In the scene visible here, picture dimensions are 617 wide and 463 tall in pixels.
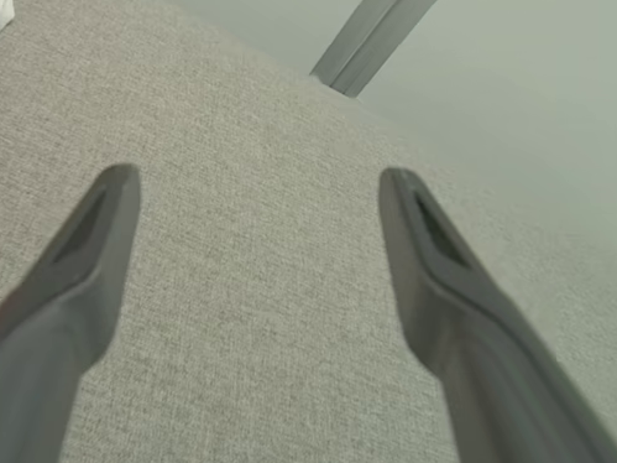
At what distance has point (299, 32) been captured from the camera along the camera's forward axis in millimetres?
740

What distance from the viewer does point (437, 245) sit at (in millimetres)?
93

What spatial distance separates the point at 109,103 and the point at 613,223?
2.877 ft

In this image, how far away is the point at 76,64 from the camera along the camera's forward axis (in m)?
0.295

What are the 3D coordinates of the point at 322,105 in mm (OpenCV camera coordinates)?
(10, -91, 432)

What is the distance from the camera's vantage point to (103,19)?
34.3 centimetres

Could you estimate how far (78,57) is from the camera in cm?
30.1

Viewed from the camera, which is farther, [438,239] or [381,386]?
[381,386]

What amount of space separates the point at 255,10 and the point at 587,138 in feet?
1.599

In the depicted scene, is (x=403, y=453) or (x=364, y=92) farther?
(x=364, y=92)

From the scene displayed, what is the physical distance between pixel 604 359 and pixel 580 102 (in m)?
0.512

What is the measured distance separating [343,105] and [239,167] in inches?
6.48

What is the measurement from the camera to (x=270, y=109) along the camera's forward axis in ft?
1.251

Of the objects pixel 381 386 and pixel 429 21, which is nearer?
pixel 381 386

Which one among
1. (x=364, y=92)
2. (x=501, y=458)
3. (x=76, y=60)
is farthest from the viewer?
(x=364, y=92)

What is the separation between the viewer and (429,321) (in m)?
0.086

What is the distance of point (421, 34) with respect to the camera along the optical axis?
0.750 m

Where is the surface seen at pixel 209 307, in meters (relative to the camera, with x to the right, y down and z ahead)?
(-0.040, 0.030, 0.248)

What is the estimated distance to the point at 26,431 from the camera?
0.065 metres

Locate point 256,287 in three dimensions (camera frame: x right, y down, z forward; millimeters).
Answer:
(-23, 24, 270)

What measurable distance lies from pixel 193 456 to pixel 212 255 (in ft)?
0.281

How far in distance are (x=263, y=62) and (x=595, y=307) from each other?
11.45 inches

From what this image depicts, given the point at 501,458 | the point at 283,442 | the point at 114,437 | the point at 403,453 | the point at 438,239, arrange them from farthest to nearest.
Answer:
the point at 403,453 > the point at 283,442 > the point at 114,437 > the point at 438,239 > the point at 501,458
